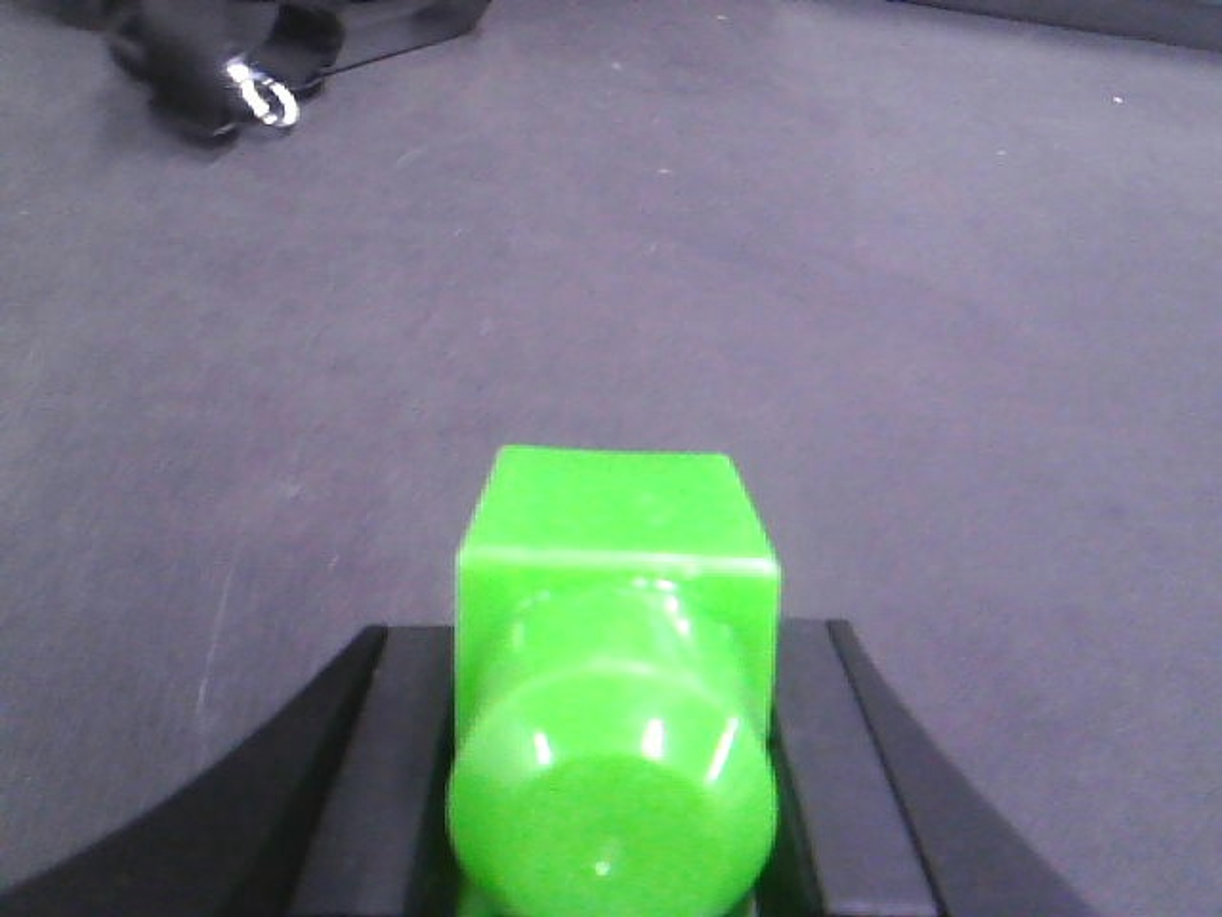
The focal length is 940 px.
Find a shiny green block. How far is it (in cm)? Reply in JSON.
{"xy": [613, 793], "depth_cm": 8.0}
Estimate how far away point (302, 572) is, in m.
0.348
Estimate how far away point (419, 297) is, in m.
0.459
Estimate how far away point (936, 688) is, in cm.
35.8
